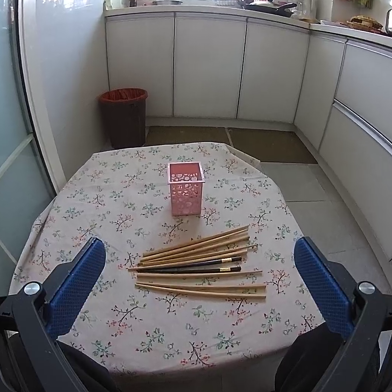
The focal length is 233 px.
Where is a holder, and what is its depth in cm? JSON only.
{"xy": [186, 189], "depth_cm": 48.9}
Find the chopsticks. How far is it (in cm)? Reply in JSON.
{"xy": [201, 264], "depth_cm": 42.7}
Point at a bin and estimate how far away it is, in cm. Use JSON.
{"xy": [123, 117], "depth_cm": 111.6}
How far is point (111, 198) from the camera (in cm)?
56.6
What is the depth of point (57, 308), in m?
0.06
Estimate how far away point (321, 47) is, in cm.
101.6
